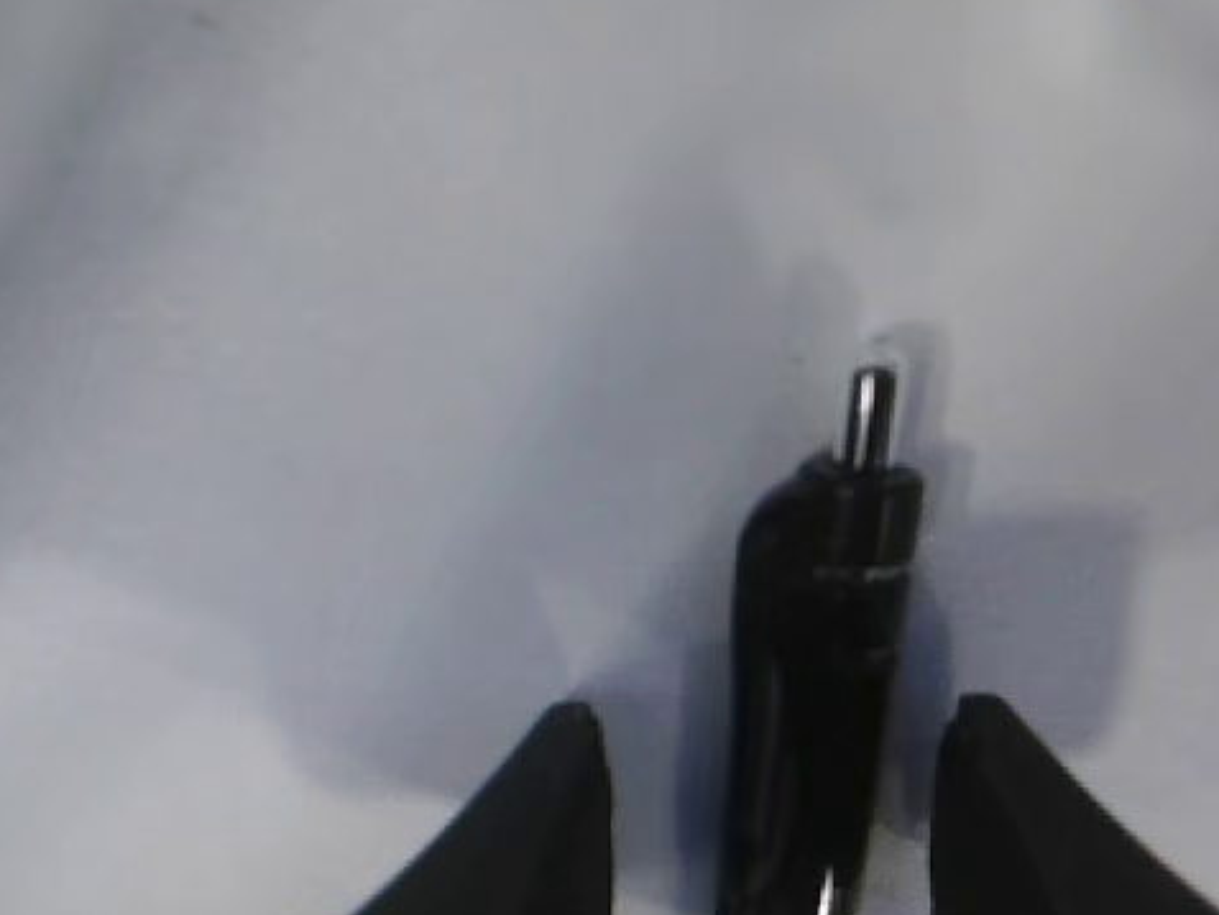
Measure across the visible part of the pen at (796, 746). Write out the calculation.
Actual size ≈ 1.4 cm
Edges: (729, 736), (883, 759)
Size in pixels = sqrt((883 - 729)^2 + (759 - 736)^2) = 156 px
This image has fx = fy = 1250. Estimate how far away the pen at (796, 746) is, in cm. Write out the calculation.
Depth = focal length * actual size / size in pixels = 1250 * 1.4 / 156 = 11.2 cm
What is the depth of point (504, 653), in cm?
11.9
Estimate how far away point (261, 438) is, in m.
0.11
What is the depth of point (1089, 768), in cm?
12.5
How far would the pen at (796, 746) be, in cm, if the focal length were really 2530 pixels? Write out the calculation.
Depth = focal length * actual size / size in pixels = 2530 * 1.4 / 156 = 22.7 cm
